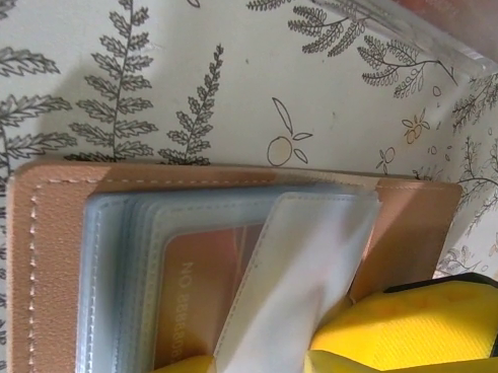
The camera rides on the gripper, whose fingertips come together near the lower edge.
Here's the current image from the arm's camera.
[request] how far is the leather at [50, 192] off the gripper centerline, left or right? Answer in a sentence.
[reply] The left-right offset of the leather at [50, 192] with respect to the end effector is 3.6 cm left.
